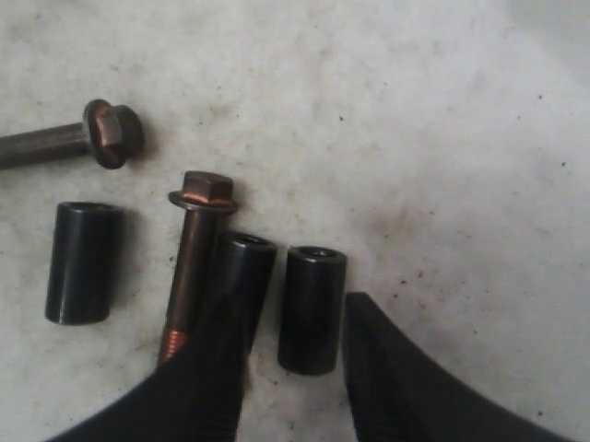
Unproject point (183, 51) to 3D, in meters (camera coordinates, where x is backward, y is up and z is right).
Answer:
(-0.138, 0.045, -0.034)

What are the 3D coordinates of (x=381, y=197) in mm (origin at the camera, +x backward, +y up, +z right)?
(-138, 1, 26)

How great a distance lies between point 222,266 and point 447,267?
0.068 m

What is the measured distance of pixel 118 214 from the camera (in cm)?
13.4

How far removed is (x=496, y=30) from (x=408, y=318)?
9.0cm

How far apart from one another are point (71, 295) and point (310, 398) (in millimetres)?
78

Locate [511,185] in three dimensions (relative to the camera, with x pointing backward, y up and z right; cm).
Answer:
(-13.6, 0.4, 6.5)

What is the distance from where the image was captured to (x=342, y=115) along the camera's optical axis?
0.450 ft

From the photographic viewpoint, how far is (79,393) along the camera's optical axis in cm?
14.7

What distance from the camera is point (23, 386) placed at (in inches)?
5.80

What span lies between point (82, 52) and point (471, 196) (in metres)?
0.126

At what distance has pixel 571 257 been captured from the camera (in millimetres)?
137

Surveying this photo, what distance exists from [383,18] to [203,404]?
0.376 feet

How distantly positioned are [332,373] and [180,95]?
0.099 meters

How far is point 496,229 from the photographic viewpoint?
13.7cm

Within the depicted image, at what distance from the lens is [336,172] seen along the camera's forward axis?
0.138m

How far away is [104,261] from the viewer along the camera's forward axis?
0.432ft

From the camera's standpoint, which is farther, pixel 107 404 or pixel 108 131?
pixel 107 404

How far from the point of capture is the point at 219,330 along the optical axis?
9.4 cm
